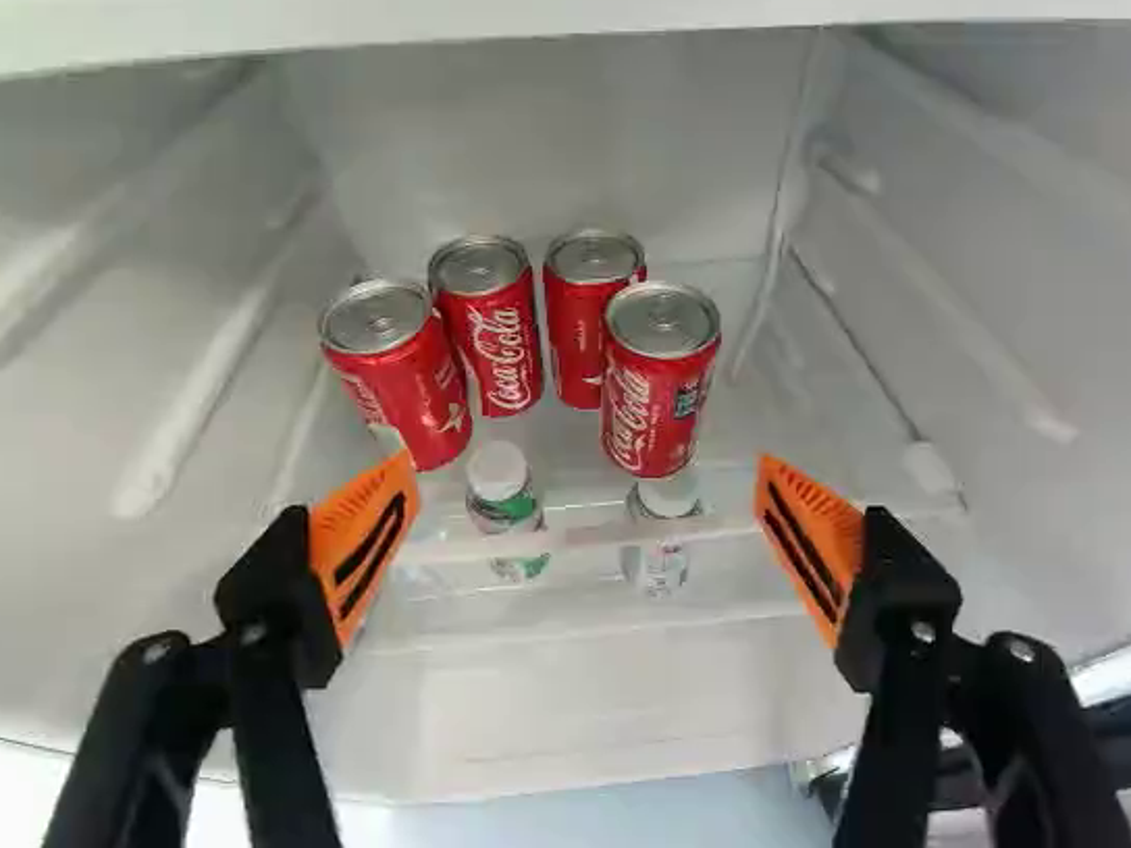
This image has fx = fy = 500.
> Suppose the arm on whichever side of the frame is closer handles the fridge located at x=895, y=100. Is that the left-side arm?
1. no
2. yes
1
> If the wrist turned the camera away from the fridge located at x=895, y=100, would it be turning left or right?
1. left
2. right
1
